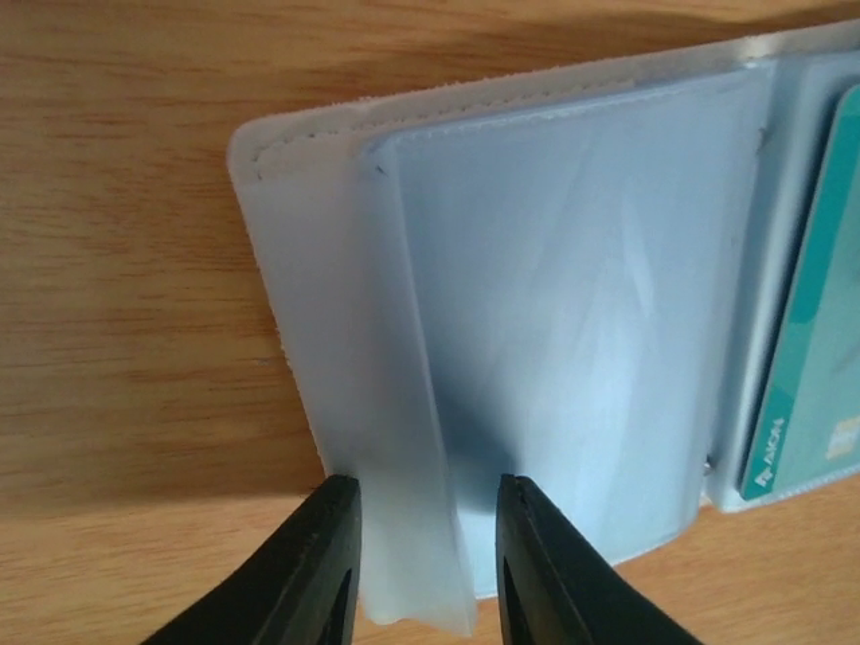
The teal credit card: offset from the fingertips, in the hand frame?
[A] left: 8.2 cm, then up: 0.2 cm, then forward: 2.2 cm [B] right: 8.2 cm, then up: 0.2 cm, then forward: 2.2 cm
[B]
